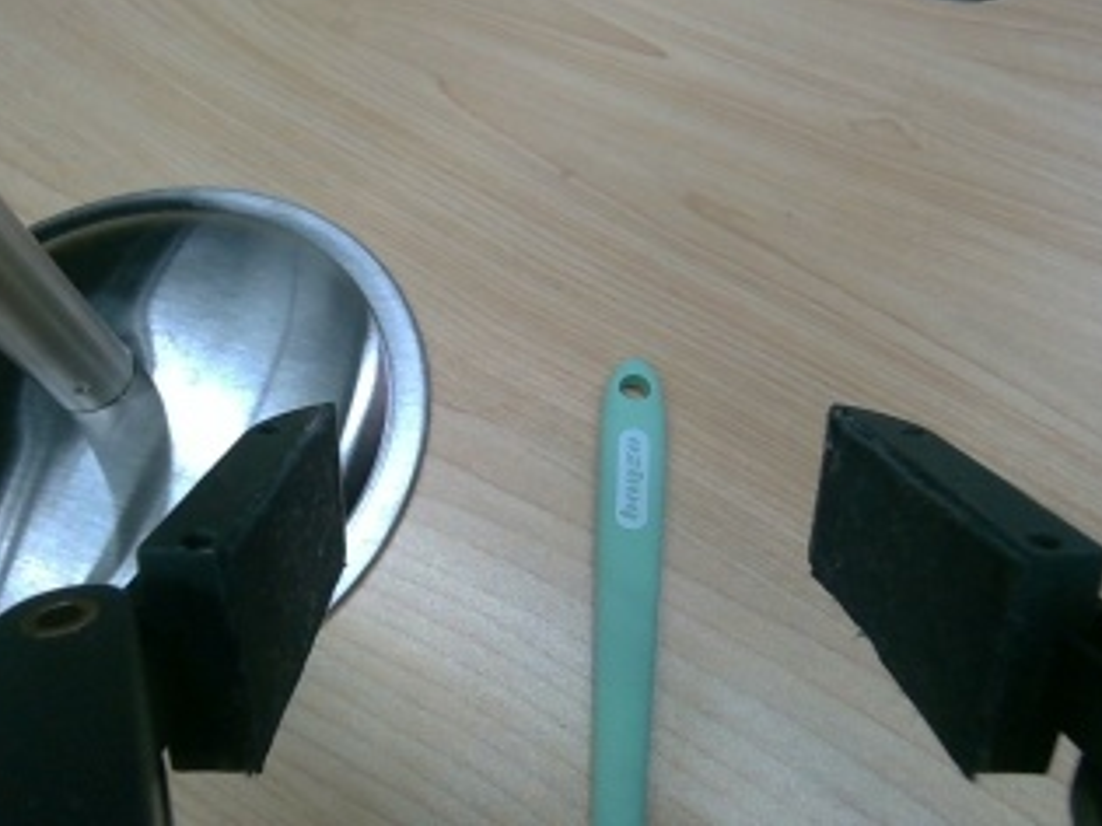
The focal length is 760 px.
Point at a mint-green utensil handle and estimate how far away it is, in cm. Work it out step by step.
Position in the image: (627, 579)
Opposite edges: (596, 590), (659, 592)
Span in pixels = √((659 − 596)² + (592 − 590)²) = 63 px
Physical span ≈ 1.3 cm
Depth = focal length × physical span ÷ span in pixels = 760 × 1.3 ÷ 63 = 15.7 cm
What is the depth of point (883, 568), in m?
0.085
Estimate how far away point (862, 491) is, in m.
0.089
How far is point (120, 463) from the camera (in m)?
0.179
